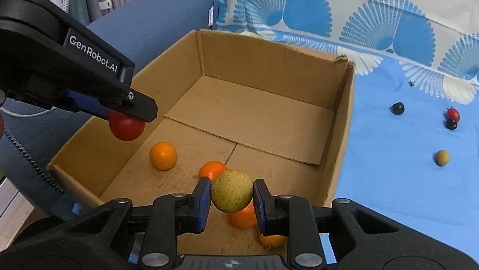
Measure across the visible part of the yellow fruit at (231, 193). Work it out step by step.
Actual size ≈ 2.3 cm
Edges: (231, 213), (232, 169)
Size in the image = sqrt((232 - 231)^2 + (213 - 169)^2) = 44 px
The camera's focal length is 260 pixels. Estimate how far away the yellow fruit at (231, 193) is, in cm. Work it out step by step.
Depth = focal length * actual size / size in the image = 260 * 2.3 / 44 = 13.6 cm
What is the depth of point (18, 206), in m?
0.809
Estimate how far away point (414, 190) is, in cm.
32.9
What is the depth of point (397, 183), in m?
0.344
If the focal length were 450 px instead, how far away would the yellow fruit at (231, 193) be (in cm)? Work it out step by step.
Depth = focal length * actual size / size in the image = 450 * 2.3 / 44 = 23.5 cm
